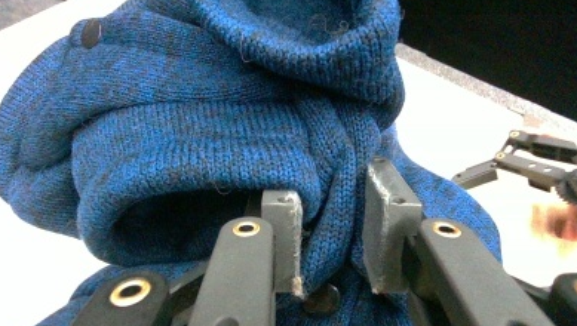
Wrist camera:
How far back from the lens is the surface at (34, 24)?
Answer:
Around 33.1 cm
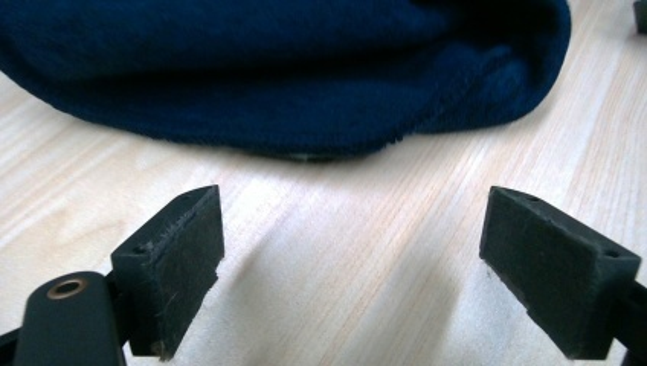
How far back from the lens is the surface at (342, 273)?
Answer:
Around 11.4 cm
